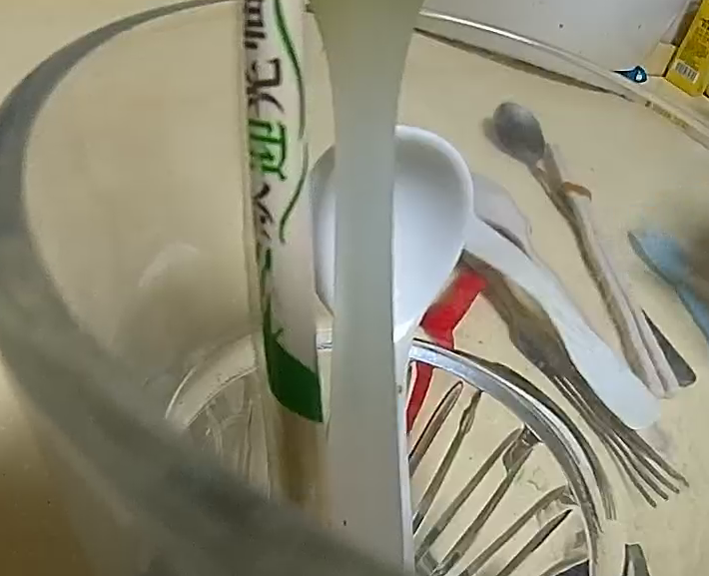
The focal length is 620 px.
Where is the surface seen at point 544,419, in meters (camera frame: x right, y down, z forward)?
(0.055, 0.037, 0.168)

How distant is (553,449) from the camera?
0.529ft

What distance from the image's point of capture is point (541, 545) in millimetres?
139

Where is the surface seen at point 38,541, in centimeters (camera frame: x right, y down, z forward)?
(-7.2, 5.4, 11.7)

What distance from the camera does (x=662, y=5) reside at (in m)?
0.406

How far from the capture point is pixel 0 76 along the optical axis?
28.1 cm

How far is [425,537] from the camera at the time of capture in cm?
13.6

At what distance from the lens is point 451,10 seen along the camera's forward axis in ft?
1.395

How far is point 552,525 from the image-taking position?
14.4 centimetres

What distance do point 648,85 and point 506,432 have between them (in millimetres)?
550

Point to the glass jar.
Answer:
[450, 427]

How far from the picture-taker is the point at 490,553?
13.6 cm
